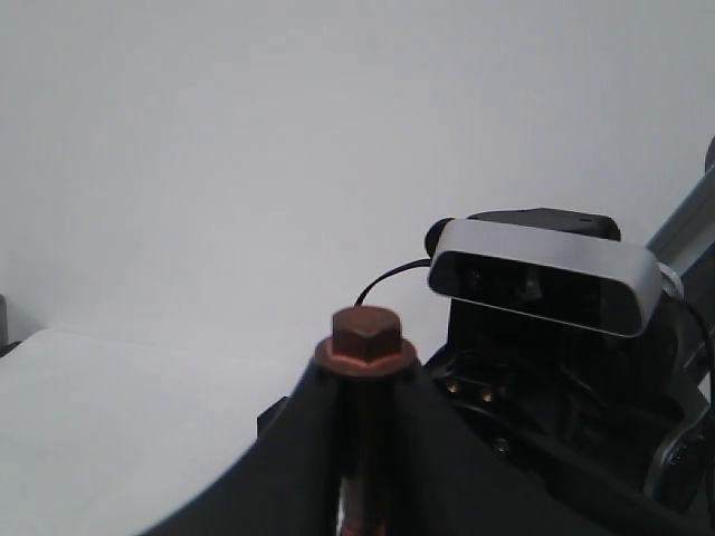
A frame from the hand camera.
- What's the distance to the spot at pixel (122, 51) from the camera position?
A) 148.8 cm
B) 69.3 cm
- B) 69.3 cm
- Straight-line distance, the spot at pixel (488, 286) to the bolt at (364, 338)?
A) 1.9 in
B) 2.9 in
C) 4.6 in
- C) 4.6 in
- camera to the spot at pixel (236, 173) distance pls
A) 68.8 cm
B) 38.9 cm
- A) 68.8 cm
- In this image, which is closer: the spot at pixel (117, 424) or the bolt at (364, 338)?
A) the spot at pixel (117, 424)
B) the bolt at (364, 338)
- B) the bolt at (364, 338)
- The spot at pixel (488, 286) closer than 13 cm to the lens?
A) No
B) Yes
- A) No
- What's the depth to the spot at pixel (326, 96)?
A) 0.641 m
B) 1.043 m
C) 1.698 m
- A) 0.641 m
